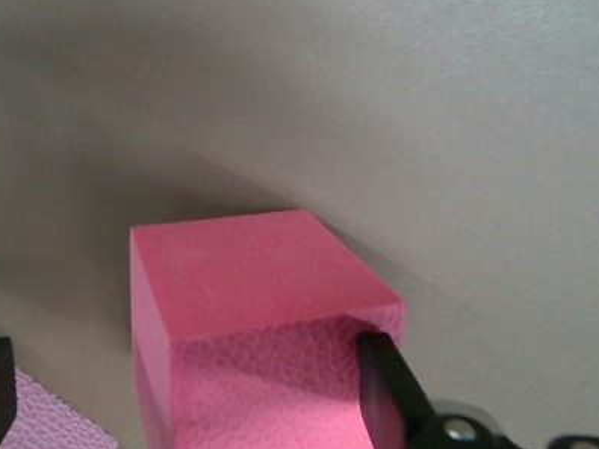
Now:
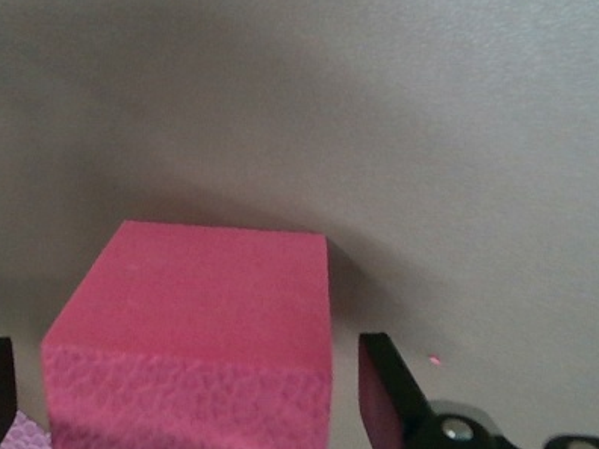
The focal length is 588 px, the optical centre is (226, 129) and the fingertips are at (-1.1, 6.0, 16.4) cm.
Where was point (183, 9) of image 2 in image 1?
[173, 20]
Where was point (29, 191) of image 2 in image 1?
[39, 177]
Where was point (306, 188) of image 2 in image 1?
[279, 171]
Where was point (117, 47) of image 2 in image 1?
[116, 51]
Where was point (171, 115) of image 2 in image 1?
[164, 109]
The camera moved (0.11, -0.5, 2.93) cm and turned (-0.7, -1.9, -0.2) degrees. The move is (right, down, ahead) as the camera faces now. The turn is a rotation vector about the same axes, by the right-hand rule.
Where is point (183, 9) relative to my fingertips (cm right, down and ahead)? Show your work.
Match in image 1: (173, 20)
Lens distortion: small
With the camera's turn undone = (173, 20) rotated by (0.7, 1.9, 0.2) degrees = (193, 13)
Shift in x = 193 - 183 = 10 px
Pixels from centre = 193 - 226 = -33 px
Depth = (focal length * move right - pixels from centre * move ahead) / shift = (588 * 0.11 - (-33) * 2.93) / 10 = (64.68 - (-96.69)) / 10 = 161.37 / 10 = 16.1 cm
Right of the camera = (x - centre x) * depth / focal length = (183 - 226) * 16.1 / 588 = -1.2 cm
Down from the camera = (y - centre y) * depth / focal length = (9 - 129) * 16.1 / 588 = -3.3 cm
From the fingertips = (right, down, depth) - fingertips = (-1.2, -3.3, 16.1) - (-1.1, 6.0, 16.4) = (-0.1, -9.3, -0.3) cm
Is that point where the fingertips would close? no
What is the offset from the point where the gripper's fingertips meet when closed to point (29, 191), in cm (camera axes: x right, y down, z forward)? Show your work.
Match in image 1: (39, 177)
Lens distortion: small
With the camera's turn undone = (39, 177) rotated by (0.7, 1.9, 0.2) degrees = (60, 169)
Shift in x = 60 - 29 = 31 px
Pixels from centre = 60 - 226 = -166 px
Depth = (focal length * move right - pixels from centre * move ahead) / shift = (588 * 0.11 - (-166) * 2.93) / 31 = (64.68 - (-486.38)) / 31 = 551.06 / 31 = 17.8 cm
Right of the camera = (x - centre x) * depth / focal length = (29 - 226) * 17.8 / 588 = -6.0 cm
Down from the camera = (y - centre y) * depth / focal length = (191 - 129) * 17.8 / 588 = 1.9 cm
From the fingertips = (right, down, depth) - fingertips = (-6.0, 1.9, 17.8) - (-1.1, 6.0, 16.4) = (-4.9, -4.1, 1.4) cm
Is that point where the fingertips would close? no
